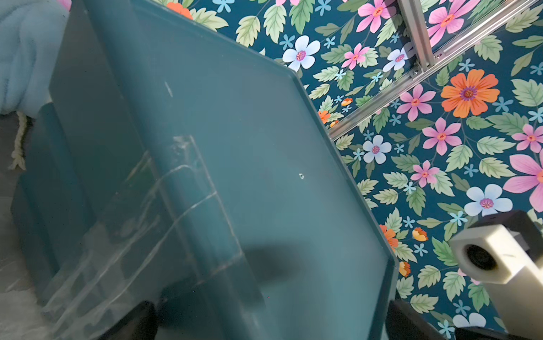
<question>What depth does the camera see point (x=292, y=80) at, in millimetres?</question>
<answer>approx. 229 millimetres</answer>
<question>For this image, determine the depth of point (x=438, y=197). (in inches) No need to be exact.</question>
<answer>approx. 26 inches</answer>
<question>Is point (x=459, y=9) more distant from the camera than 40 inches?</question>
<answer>no</answer>
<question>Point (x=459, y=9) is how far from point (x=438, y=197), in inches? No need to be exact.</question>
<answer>approx. 17 inches</answer>
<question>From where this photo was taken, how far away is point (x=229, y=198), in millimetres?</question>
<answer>approx. 102 millimetres</answer>
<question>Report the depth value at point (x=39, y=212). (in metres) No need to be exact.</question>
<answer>approx. 0.17 metres</answer>
